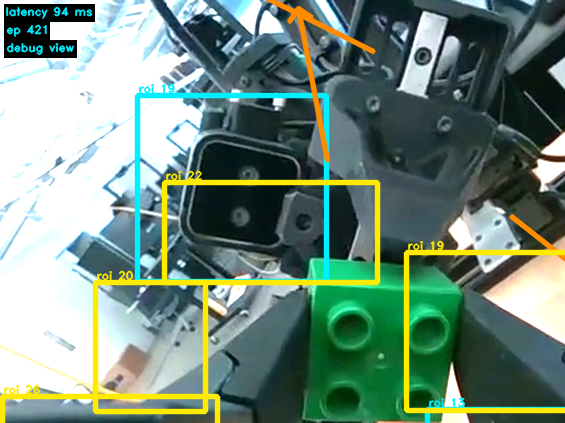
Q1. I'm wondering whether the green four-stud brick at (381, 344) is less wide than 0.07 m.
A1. yep

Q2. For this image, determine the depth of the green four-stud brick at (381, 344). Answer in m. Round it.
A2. 0.09

